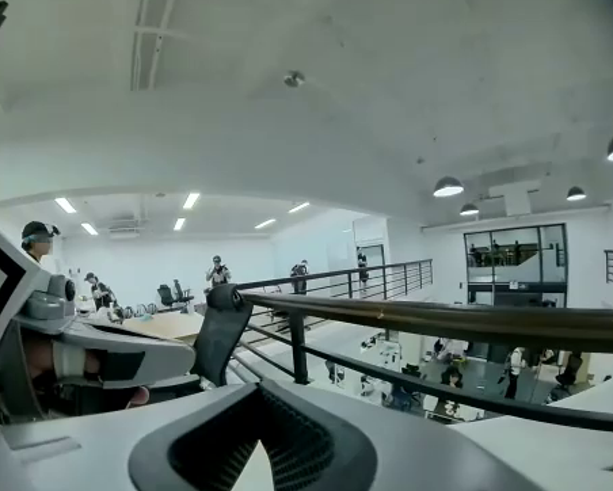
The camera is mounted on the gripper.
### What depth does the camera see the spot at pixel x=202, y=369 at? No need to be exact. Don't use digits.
ninety-seven centimetres

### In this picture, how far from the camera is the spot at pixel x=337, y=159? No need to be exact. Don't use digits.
three hundred sixty-one centimetres

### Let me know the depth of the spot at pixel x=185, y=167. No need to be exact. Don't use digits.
two hundred centimetres

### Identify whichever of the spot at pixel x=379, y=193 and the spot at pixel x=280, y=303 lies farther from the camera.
the spot at pixel x=379, y=193

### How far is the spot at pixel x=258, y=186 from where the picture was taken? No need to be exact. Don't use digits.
two hundred sixty-four centimetres

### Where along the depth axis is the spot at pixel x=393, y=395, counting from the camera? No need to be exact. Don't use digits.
four hundred thirty centimetres

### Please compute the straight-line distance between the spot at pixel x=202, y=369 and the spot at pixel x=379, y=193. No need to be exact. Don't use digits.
four hundred sixty-two centimetres

